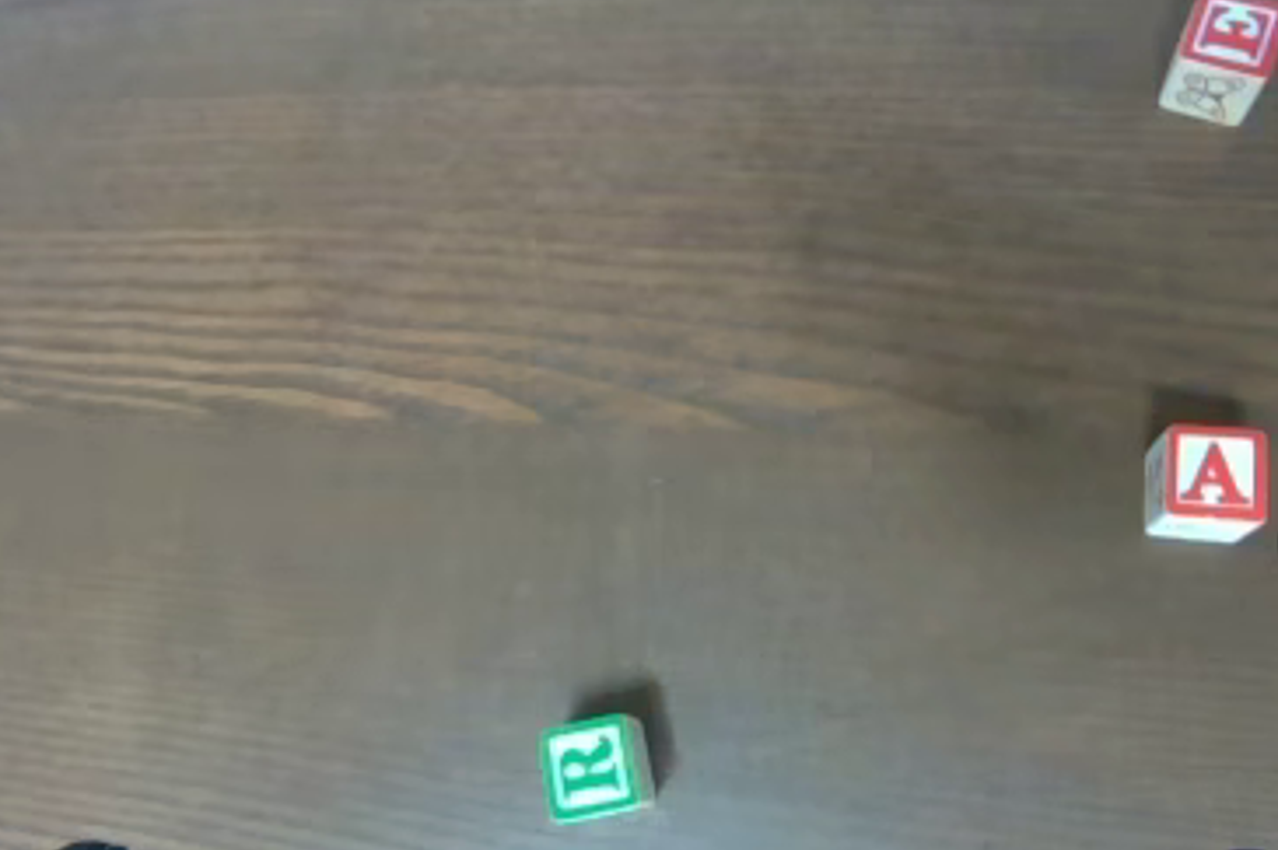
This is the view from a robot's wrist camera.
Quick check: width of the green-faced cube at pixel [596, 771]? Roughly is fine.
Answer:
The green-faced cube at pixel [596, 771] is roughly 0.03 m across.
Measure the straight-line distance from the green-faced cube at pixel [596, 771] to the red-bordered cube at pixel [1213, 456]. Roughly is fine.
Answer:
The actual distance between the green-faced cube at pixel [596, 771] and the red-bordered cube at pixel [1213, 456] is close to 0.22 m.
